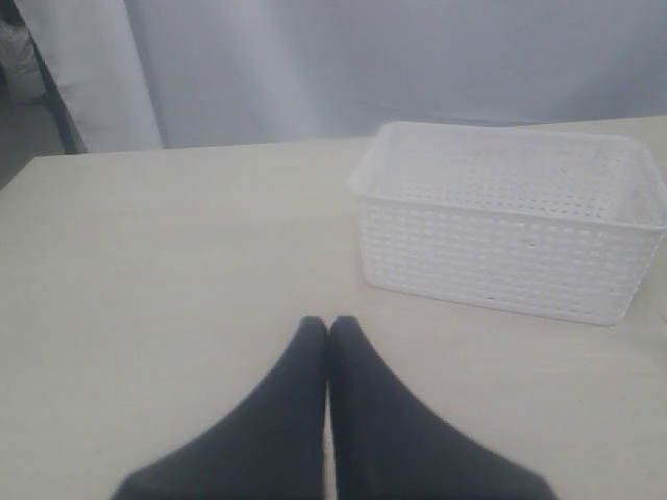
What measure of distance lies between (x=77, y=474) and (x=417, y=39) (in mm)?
701

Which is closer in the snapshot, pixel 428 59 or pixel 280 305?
pixel 280 305

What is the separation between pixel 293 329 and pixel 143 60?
1.679 ft

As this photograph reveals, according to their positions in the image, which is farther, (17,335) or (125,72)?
(125,72)

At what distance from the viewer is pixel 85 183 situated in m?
0.595

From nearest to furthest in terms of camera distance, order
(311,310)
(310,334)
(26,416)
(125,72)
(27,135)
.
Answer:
(310,334)
(26,416)
(311,310)
(125,72)
(27,135)

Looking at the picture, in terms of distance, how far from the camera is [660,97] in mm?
893

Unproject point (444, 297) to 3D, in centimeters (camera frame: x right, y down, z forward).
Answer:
(9.0, 5.6, 40.8)

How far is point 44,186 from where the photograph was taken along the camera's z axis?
23.25 inches

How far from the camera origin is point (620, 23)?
810mm

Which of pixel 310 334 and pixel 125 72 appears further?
pixel 125 72

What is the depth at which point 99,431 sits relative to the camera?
1.030 ft

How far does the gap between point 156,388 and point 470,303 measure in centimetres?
23.6

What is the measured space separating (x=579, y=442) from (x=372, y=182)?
0.805 feet

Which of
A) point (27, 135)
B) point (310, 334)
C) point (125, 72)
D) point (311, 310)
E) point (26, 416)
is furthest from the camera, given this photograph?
point (27, 135)

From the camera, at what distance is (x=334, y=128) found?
2.742 feet

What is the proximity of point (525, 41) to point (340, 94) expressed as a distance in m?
0.301

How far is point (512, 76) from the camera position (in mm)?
835

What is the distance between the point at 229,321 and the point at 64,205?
0.911ft

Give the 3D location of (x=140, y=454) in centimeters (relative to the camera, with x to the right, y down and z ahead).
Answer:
(-11.1, 13.2, 30.0)

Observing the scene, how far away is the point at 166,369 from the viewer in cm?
35.4

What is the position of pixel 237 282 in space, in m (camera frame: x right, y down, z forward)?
(-0.080, 0.047, 0.432)

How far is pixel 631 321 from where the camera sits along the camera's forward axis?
37.7cm
